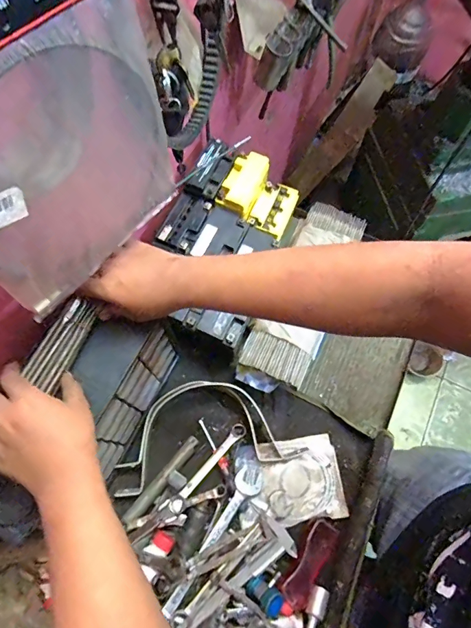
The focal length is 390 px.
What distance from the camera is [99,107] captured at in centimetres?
33.4

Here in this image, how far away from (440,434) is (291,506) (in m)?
0.974

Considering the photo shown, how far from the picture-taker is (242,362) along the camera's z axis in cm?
62.9

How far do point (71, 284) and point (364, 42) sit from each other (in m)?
1.894

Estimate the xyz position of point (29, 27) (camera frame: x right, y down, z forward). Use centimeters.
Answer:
(-13.0, -18.1, 24.9)

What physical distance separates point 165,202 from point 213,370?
12.03 inches

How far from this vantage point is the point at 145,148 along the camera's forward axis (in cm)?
39.3

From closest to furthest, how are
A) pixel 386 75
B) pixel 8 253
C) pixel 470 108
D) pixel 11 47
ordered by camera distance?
pixel 11 47 → pixel 8 253 → pixel 470 108 → pixel 386 75

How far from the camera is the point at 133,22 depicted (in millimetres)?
311

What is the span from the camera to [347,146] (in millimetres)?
1317

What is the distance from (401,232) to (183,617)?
3.916 feet

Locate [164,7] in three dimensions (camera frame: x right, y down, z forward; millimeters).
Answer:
(-68, -293, 376)

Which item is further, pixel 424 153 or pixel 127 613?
pixel 424 153

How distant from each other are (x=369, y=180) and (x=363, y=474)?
1083mm

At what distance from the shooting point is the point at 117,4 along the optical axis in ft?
0.957

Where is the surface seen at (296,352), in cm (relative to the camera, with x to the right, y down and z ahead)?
(9.9, 6.2, 63.2)

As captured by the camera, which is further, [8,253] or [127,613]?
[8,253]

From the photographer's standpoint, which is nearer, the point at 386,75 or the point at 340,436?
the point at 340,436

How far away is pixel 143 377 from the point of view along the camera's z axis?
0.569 m

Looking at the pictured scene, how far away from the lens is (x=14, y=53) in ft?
0.826

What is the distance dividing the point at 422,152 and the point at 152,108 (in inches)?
37.05

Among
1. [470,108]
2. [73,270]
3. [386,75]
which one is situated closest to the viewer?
[73,270]

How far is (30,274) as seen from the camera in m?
0.361
